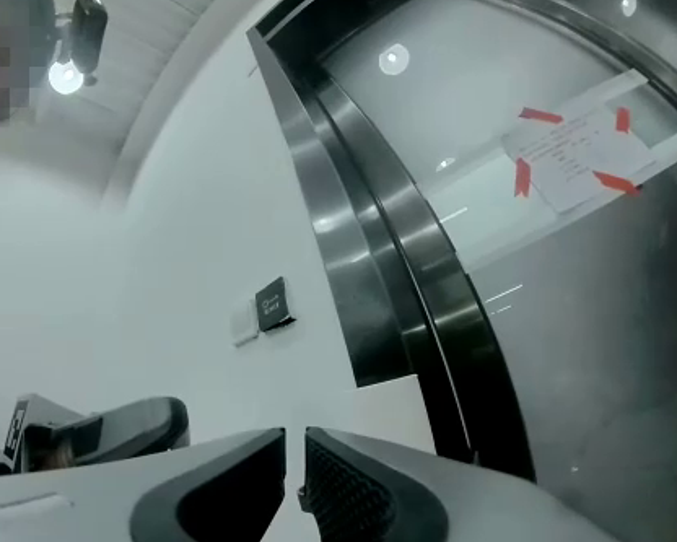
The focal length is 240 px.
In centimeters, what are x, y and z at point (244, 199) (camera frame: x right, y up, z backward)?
(-26.5, 21.5, -68.0)

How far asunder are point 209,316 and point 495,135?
2.813 ft

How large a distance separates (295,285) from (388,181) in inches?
14.54

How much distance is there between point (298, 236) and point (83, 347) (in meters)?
2.91

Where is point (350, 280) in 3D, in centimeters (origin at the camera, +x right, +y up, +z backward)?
(1.7, -1.3, -34.2)

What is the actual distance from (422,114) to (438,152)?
15.5cm

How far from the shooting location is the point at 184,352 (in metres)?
0.65

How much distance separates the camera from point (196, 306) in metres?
0.68

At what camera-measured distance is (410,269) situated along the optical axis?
20.82 inches

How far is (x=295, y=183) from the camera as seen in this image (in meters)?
0.56

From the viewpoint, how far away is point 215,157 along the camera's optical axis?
0.95 metres

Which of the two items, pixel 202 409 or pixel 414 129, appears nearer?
pixel 202 409

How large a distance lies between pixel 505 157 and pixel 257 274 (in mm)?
612

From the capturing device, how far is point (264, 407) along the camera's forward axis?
16.41 inches

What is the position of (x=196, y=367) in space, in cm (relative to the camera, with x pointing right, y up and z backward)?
(-40.6, -26.8, -59.3)

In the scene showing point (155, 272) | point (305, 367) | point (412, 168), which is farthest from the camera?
point (155, 272)

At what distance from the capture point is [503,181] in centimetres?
48.1

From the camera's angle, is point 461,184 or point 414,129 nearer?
point 461,184

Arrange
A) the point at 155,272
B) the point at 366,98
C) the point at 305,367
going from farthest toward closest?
the point at 155,272
the point at 366,98
the point at 305,367

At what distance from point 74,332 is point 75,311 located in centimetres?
25.8

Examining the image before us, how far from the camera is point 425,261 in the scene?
1.697 ft

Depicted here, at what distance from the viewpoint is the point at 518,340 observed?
0.39 metres

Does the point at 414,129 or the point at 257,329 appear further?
the point at 414,129
